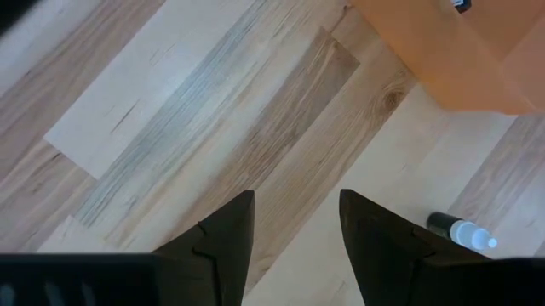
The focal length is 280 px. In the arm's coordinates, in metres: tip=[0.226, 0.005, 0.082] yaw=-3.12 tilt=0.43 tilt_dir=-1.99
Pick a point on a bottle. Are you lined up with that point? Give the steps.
Bottle: pixel (458, 229)
Spot straight below the gripper: (264, 187)
Error right in the image: about 0.131 m
Error up in the image: about -0.030 m
Image right, in the arm's axes = (cos(yaw), sin(yaw)) = (cos(-3.12), sin(-3.12)) = (-1.000, -0.022)
Image up, in the arm's axes = (-sin(yaw), cos(yaw)) = (0.022, -1.000)
Move = error right * image right + error up * image up = 0.131 * (-1.000, -0.022) + (-0.030) * (0.022, -1.000) = (-0.132, 0.027) m
Target = tip + move = (0.226, 0.005) + (-0.132, 0.027) = (0.094, 0.032) m
Length of the move = sqrt((-0.132)^2 + 0.027^2) = 0.135 m
Lined up (within 0.02 m)? 0.135 >= 0.02, so no
